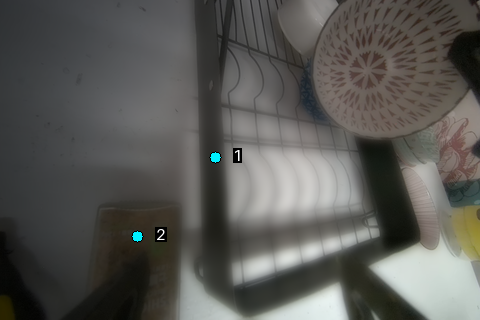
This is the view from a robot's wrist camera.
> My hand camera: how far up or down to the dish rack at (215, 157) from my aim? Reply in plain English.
The dish rack at (215, 157) is 1.5 centimeters up.
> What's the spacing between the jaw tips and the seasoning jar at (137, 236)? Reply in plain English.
Approximately 6.7 centimeters.
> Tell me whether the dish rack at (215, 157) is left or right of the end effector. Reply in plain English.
It's left for the dish rack at (215, 157).
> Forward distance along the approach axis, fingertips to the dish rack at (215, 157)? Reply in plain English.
6.6 centimeters from the fingertips.
